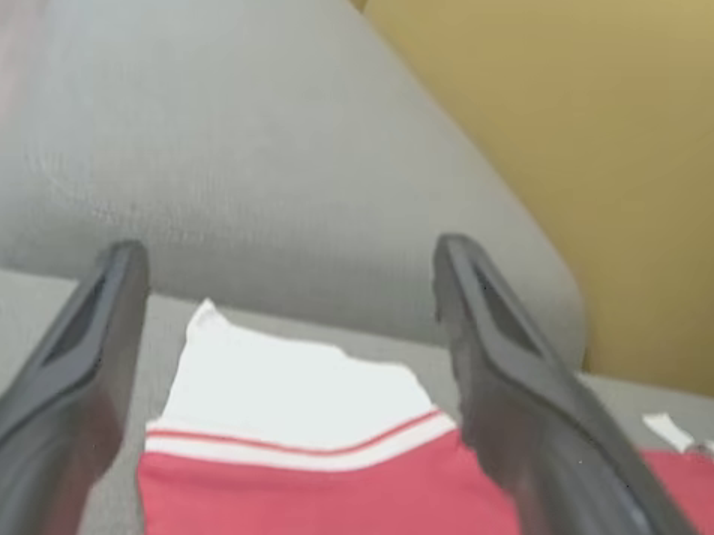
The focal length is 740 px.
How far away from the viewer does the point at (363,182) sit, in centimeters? 68.1 centimeters or so.
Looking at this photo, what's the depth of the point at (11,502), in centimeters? About 7.0 centimeters from the camera.
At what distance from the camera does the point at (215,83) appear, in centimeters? Its depth is about 72.5 centimeters.
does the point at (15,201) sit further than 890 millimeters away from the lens Nope
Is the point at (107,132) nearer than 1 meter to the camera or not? Yep
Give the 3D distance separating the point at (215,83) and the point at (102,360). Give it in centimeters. Roughly 67.7 centimeters.
